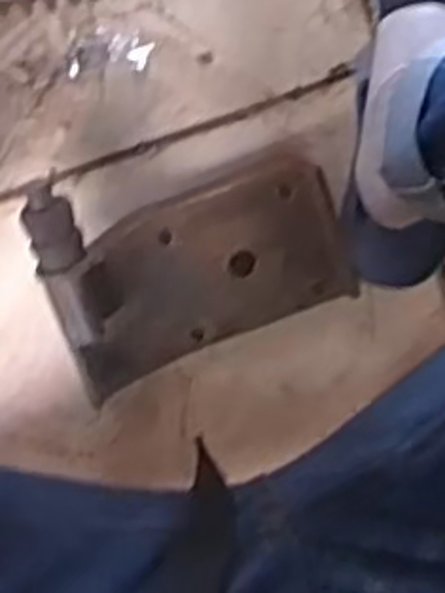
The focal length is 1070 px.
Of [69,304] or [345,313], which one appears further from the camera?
[345,313]

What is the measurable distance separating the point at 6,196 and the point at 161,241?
111 mm

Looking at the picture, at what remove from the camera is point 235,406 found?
785mm

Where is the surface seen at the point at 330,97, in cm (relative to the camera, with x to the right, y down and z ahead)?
(7.7, -14.1, 75.2)

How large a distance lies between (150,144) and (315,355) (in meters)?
0.195

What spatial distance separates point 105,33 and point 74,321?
7.63 inches

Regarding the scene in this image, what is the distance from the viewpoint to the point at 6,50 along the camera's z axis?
0.701 metres

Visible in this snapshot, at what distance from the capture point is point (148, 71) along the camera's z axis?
0.725 metres

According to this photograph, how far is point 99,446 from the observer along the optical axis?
0.774 m

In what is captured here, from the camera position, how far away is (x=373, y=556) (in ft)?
1.574

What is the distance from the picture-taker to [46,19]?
703 mm

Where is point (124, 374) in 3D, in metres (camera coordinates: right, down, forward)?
(-0.067, 0.051, 0.740)

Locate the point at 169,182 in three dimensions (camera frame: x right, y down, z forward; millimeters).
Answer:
(-38, -81, 754)

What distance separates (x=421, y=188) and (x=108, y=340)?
234 mm

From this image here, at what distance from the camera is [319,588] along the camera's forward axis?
0.473m

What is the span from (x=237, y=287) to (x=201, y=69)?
0.506 ft

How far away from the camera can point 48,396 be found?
74.8cm

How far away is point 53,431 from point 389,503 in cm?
33.4

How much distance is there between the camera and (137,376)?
74.8 centimetres

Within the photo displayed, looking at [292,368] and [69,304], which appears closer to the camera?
[69,304]
